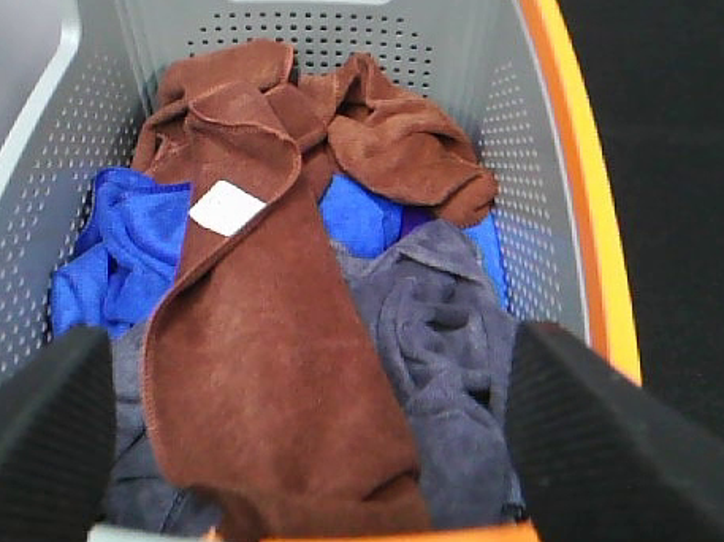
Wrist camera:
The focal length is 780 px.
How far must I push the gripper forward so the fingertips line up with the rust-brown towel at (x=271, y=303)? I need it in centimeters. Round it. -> 22 centimeters
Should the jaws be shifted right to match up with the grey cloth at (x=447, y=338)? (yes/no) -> yes
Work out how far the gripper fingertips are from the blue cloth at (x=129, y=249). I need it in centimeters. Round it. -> 33 centimeters
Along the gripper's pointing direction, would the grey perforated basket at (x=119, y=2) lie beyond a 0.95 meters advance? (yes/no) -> no
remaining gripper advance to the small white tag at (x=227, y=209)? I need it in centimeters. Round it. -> 27 centimeters
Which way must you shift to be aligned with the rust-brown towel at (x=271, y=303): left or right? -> left
